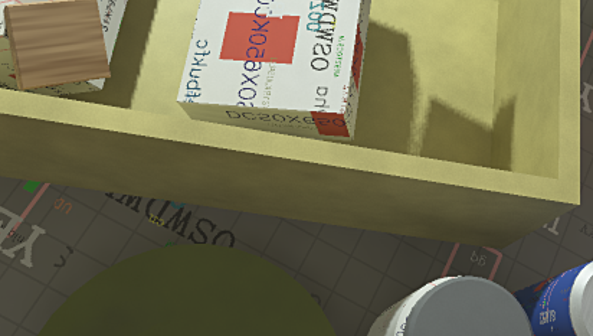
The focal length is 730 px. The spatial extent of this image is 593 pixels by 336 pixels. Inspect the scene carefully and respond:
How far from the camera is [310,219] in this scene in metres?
0.466

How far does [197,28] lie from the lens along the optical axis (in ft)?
1.319

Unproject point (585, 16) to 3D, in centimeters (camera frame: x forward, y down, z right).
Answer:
(53.1, -11.6, 22.2)

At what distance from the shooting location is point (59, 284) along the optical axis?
0.449 m

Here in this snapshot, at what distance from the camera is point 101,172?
425mm

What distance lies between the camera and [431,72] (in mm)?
504

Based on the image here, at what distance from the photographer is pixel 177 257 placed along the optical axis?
438 mm

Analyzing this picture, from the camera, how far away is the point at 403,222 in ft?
1.448

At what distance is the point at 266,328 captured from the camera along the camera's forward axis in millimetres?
441

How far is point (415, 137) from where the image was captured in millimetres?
488
